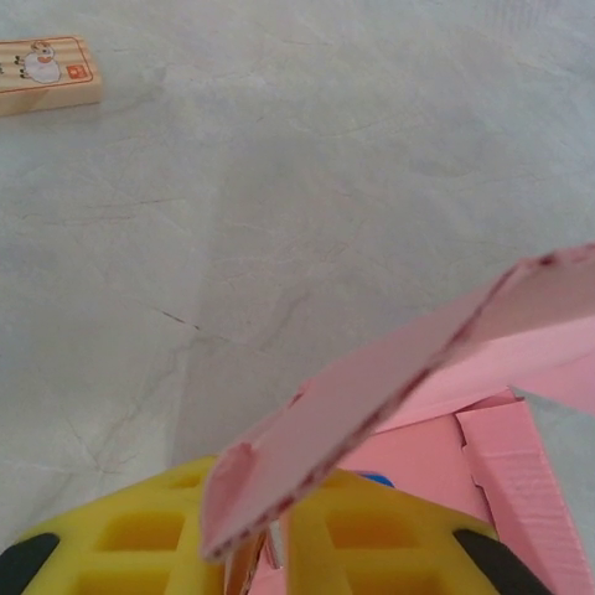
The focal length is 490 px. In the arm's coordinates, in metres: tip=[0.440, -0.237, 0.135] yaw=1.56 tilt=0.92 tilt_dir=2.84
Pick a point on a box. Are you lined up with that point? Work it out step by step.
Box: pixel (24, 74)
Going straight down, the gripper lands at: (152, 499)
Error right in the image: about -0.074 m
Error up in the image: about 0.174 m
Image right, in the arm's axes = (cos(yaw), sin(yaw)) = (cos(1.56), sin(1.56)) = (0.011, 1.000)
Image up, in the arm's axes = (-sin(yaw), cos(yaw)) = (-1.000, 0.011)
Move = error right * image right + error up * image up = -0.074 * (0.011, 1.000) + 0.174 * (-1.000, 0.011) = (-0.175, -0.072) m
Target = tip + move = (0.440, -0.237) + (-0.175, -0.072) = (0.265, -0.309) m
Distance to move = sqrt((-0.175)^2 + (-0.072)^2) = 0.189 m
Lined up (within 0.02 m)? 0.189 >= 0.02, so no
